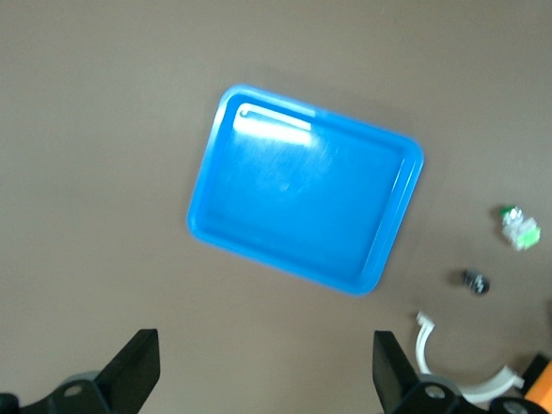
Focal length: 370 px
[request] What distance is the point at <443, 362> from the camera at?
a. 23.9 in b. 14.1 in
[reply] a.
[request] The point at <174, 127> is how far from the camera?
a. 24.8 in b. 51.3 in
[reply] a.
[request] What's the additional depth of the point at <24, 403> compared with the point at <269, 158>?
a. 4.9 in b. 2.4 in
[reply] a.
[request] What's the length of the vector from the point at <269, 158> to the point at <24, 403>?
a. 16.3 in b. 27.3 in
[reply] b.
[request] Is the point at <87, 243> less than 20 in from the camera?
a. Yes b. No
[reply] b.
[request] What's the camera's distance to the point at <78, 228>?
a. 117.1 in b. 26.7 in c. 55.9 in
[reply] b.
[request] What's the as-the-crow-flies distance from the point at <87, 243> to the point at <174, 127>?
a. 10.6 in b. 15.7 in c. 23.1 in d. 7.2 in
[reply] a.
